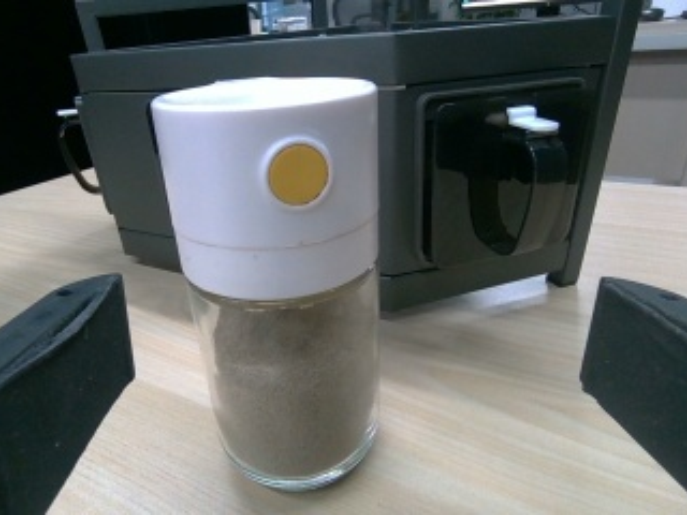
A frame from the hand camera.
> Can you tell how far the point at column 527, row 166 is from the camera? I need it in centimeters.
About 21 cm
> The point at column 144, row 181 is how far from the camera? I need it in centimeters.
About 31 cm
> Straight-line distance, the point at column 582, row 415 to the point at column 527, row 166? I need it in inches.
About 4 in
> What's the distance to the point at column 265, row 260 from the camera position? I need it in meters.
About 0.12 m
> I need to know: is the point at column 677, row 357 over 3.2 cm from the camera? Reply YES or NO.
YES
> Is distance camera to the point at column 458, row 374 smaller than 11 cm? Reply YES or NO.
NO
